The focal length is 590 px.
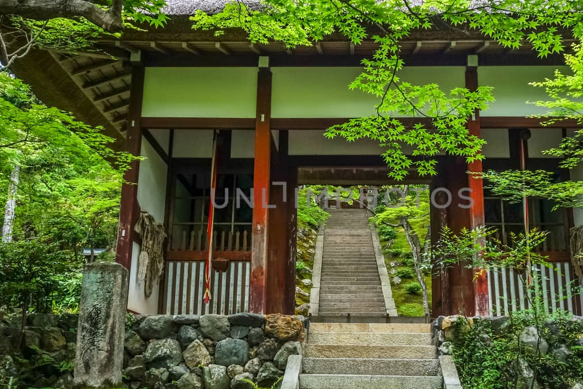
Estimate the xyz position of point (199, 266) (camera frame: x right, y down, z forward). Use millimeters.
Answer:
(-1561, 1231, 10190)

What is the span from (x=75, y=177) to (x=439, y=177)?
24.1 feet

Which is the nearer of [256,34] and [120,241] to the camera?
[256,34]

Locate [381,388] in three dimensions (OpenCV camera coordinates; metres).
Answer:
(0.99, 2.12, 6.31)

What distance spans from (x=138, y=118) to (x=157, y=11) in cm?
397

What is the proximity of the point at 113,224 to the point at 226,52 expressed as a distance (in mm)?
6216

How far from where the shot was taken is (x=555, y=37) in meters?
5.50

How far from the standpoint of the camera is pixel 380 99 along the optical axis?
8763 mm

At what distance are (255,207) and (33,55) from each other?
144 inches

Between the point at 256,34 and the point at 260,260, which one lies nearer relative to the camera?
the point at 256,34

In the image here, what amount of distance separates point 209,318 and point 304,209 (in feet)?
36.7

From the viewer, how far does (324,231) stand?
21.6m

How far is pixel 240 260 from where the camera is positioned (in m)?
10.2

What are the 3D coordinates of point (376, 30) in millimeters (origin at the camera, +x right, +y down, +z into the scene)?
(1141, -2207, 7790)

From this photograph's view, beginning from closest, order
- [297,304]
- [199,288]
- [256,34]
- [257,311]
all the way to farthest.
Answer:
[256,34]
[257,311]
[199,288]
[297,304]

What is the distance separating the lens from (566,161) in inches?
301

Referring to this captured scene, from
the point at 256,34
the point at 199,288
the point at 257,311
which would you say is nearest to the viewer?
the point at 256,34

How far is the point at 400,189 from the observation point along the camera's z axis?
20681mm

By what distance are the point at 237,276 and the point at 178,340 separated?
121 inches

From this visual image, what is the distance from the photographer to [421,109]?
8396 mm

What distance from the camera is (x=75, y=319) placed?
7.27 m

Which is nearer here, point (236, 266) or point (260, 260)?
point (260, 260)

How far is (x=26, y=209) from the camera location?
9187 mm
